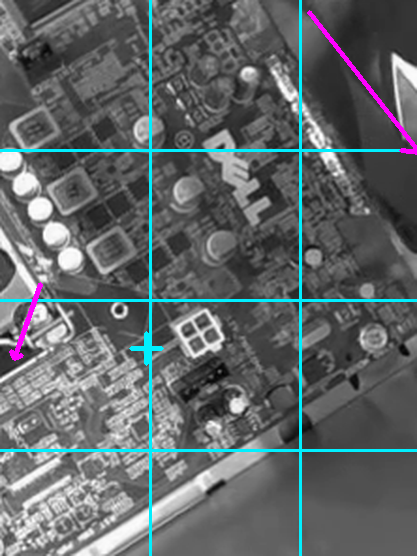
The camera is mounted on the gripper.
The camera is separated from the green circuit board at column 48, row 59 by 19.5 centimeters.
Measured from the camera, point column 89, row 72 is 20.0 centimeters away.
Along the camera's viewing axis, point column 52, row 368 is 19.7 centimeters out.
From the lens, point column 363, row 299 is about 20.4 centimeters away.
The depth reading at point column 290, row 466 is 19.8 centimeters.
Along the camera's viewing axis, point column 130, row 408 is 20.1 centimeters out.
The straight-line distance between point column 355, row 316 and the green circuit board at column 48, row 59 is 10.9 centimeters.
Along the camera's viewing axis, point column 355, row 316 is 21.2 centimeters out.
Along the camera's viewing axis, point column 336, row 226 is 21.0 centimeters out.
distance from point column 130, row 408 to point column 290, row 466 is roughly 4.5 centimeters
